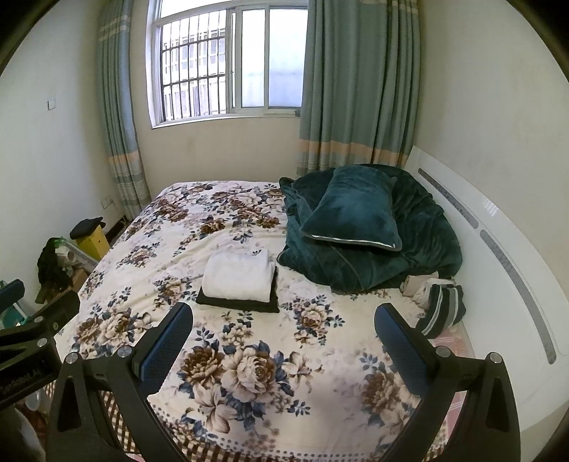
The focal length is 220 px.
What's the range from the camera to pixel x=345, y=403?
Approx. 49.9 cm.
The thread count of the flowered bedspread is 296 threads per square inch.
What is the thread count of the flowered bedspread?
296 threads per square inch
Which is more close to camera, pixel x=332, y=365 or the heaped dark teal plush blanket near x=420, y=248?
Pixel x=332, y=365.
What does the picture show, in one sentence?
A robot gripper is held over a bed with a floral cover, with dark teal bedding heaped at the far right and a curtained window behind.
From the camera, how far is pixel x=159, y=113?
Approx. 152.1 cm.
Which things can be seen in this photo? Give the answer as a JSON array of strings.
["bed", "floral bedspread", "teal blanket", "teal pillow", "folded white cloth", "window", "curtains", "black gripper fingers"]
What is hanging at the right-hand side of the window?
A grey-green curtain
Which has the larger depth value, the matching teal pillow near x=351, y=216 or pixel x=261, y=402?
The matching teal pillow near x=351, y=216.
